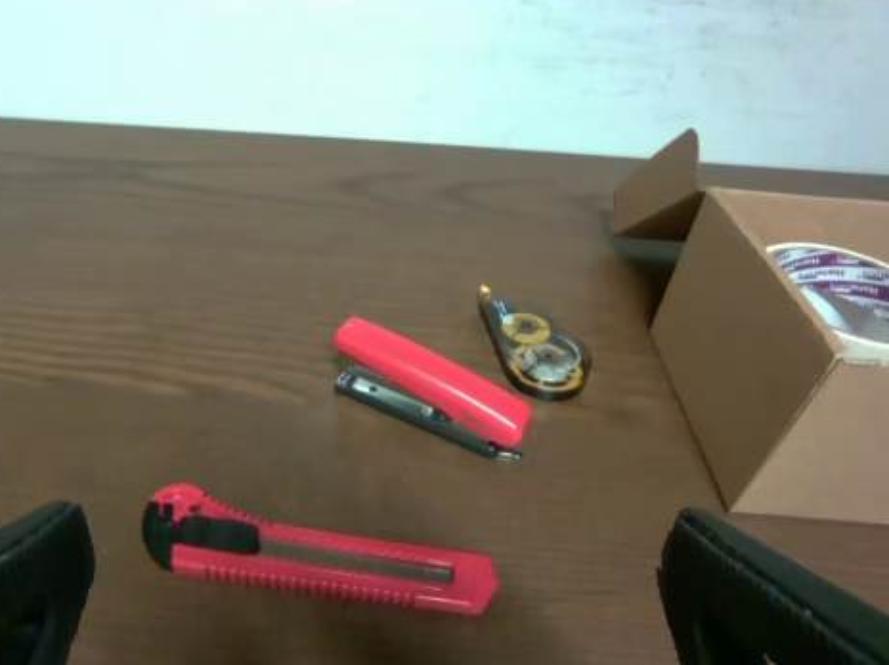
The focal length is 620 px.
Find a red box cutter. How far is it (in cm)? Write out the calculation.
Location: (209, 541)
Endpoints: (143, 519), (487, 602)
Span in pixels = sqrt((487 - 143)^2 + (602 - 519)^2) = 354 px
Real span ≈ 14.1 cm
Depth = focal length * real span / span in pixels = 620 * 14.1 / 354 = 24.7 cm
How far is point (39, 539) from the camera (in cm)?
8.4
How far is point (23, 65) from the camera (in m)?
0.56
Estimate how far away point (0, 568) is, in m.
0.08
